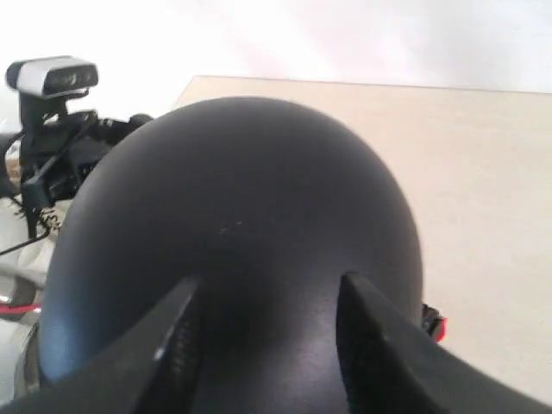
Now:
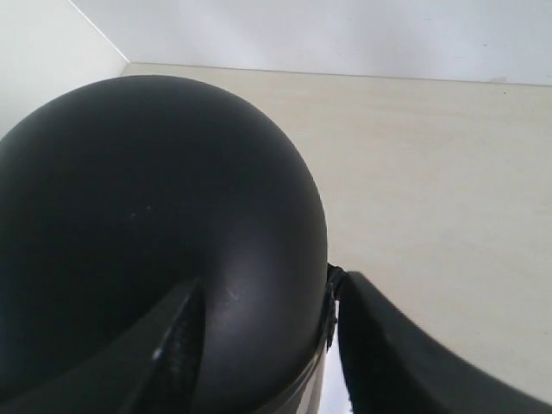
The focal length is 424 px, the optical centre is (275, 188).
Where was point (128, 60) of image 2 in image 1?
[195, 73]
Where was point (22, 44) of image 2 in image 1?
[101, 59]
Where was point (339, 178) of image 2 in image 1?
[413, 196]
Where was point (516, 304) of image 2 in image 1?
out of view
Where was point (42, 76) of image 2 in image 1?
[118, 89]
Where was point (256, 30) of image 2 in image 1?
[327, 42]
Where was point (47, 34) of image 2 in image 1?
[124, 49]
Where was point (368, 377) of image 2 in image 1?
on the gripper
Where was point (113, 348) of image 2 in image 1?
on the gripper
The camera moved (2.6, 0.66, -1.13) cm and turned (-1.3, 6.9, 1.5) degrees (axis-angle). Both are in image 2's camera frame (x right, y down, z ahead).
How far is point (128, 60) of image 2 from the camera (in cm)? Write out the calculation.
In image 1: (195, 73)
Lens distortion: small
Corrected for the turn = (195, 73) rotated by (1.3, -6.9, -1.5) degrees = (137, 62)
Shift in x = 137 − 128 = 9 px, too small to triangulate
Depth by eye ≈ 108.5 cm
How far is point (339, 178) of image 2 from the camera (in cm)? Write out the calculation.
In image 1: (413, 196)
Lens distortion: small
Corrected for the turn = (413, 196) rotated by (1.3, -6.9, -1.5) degrees = (358, 183)
Shift in x = 358 − 339 = 19 px
Pixels from centre = 358 − 275 = 83 px
Depth = (focal length × move right − pixels from centre × move ahead) ÷ shift = (424 × 2.6 − 83 × (-1.13)) ÷ 19 = (1102.4 − (-93.79)) ÷ 19 = 1196.19 ÷ 19 = 63.0 cm
